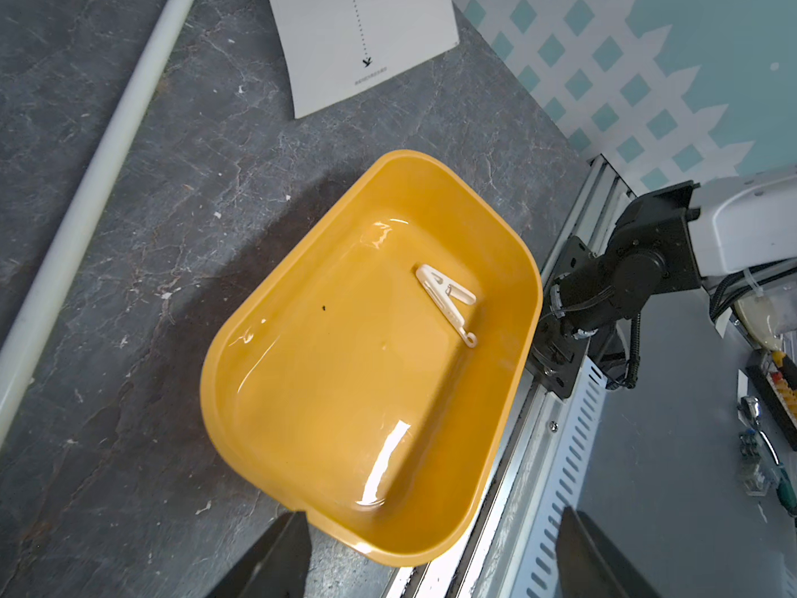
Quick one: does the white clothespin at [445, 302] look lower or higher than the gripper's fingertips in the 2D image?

higher

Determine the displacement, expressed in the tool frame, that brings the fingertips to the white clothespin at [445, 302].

right: 13 mm, down: 46 mm, forward: 232 mm

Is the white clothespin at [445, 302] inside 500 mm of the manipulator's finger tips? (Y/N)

Y

